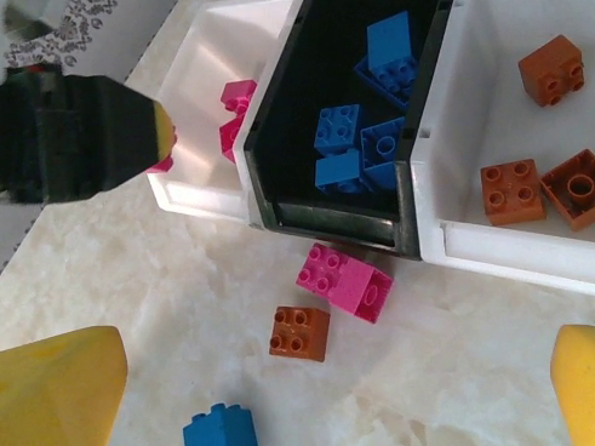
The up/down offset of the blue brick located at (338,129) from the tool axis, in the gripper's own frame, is 0.046 metres down.
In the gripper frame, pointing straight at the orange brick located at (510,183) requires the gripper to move down.
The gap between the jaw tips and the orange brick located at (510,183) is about 0.214 metres.
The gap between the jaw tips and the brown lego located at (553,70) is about 0.251 metres.
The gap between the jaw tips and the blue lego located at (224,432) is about 0.245 metres.
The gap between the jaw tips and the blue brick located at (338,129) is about 0.246 metres.
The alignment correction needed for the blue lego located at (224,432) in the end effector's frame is 0.069 metres left and 0.200 metres down.
